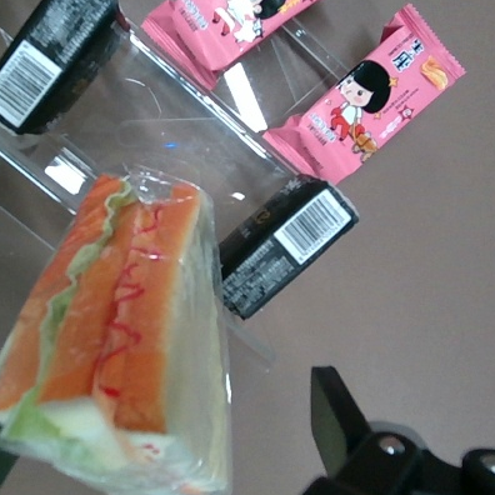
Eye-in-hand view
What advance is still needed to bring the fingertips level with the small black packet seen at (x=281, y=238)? ~7 cm
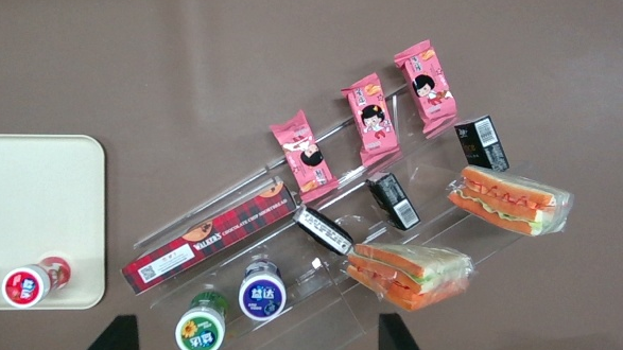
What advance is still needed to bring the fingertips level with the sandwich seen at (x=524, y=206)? ~26 cm
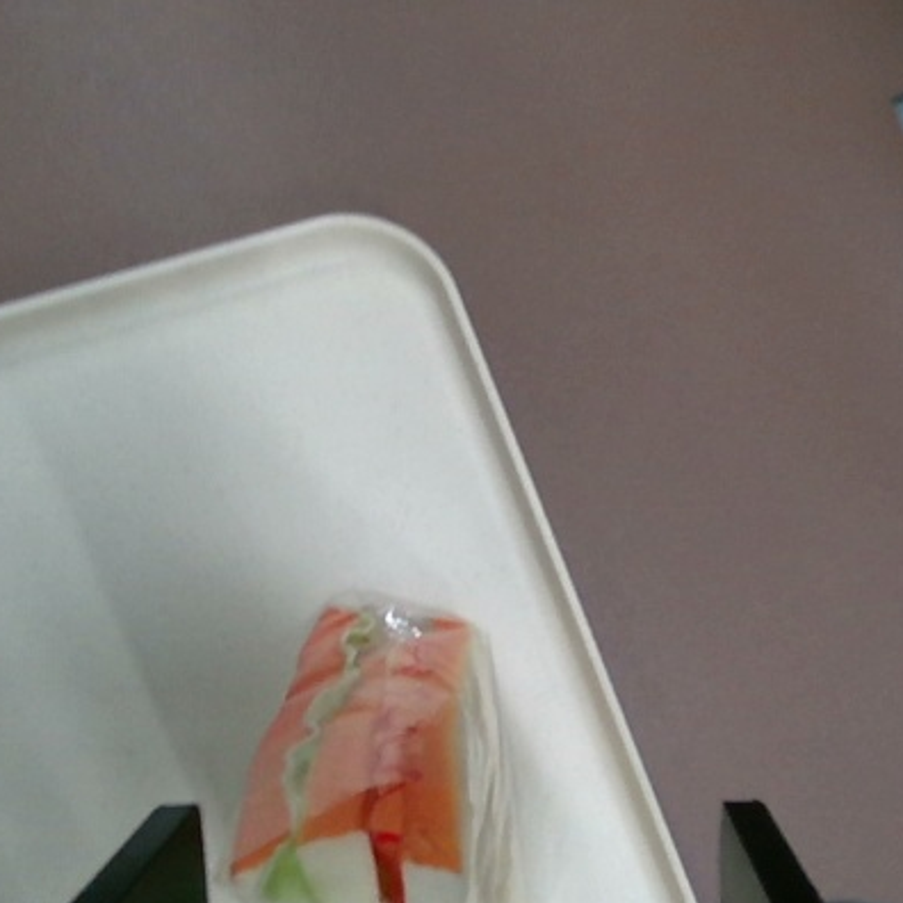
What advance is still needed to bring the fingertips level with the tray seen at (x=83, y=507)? ~10 cm
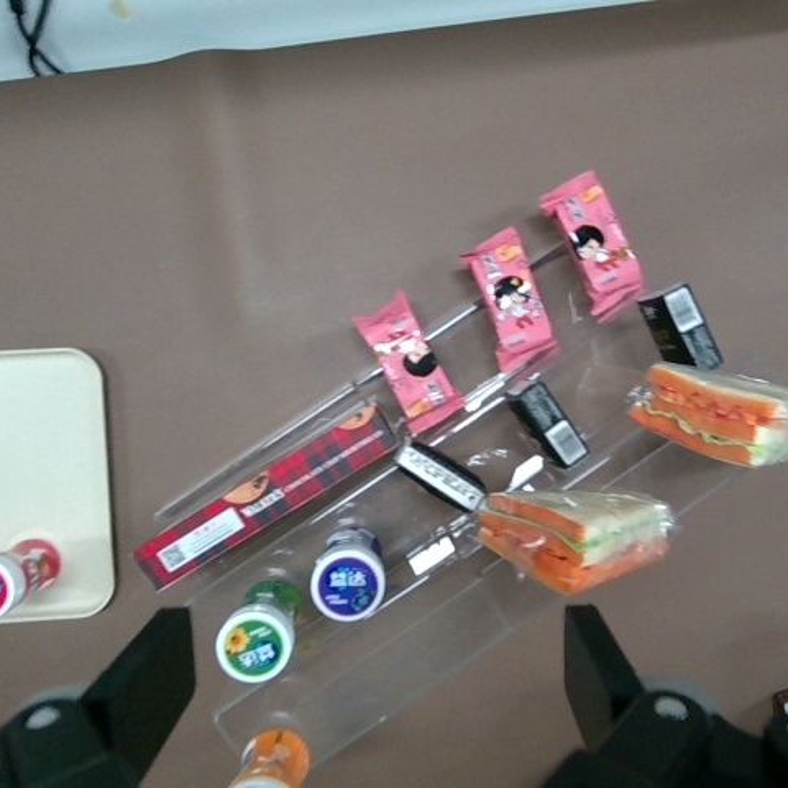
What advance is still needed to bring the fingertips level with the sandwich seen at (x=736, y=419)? ~26 cm
